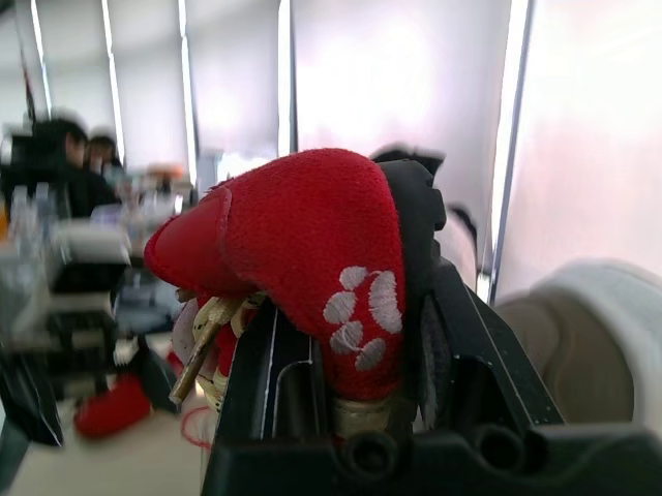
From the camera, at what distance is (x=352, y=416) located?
7.0 cm

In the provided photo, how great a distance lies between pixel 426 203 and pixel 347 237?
0.022 meters

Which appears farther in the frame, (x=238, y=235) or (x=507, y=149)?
(x=507, y=149)

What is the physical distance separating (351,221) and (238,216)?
0.064 ft

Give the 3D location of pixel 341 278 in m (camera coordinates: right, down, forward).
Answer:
(0.002, 0.005, 0.065)

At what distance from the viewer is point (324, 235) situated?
6.5 cm

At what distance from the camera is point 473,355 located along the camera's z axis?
0.061 meters

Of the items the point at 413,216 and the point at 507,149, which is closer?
the point at 413,216

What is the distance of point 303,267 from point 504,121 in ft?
3.791

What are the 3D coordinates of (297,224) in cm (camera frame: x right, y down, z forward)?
(-0.5, -0.4, 6.5)

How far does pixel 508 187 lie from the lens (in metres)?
1.073

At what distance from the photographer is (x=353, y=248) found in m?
0.065

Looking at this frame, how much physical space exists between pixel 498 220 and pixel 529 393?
112.4 cm

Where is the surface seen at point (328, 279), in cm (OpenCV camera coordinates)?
(0.0, 0.5, 6.5)

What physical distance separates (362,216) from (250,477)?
0.136ft

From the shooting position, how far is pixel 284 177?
7.0 centimetres

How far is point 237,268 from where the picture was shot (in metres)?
0.069

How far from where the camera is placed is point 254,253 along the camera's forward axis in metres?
0.066

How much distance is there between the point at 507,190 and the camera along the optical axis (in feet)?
3.532

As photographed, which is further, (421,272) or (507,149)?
(507,149)

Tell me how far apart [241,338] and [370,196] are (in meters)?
0.032
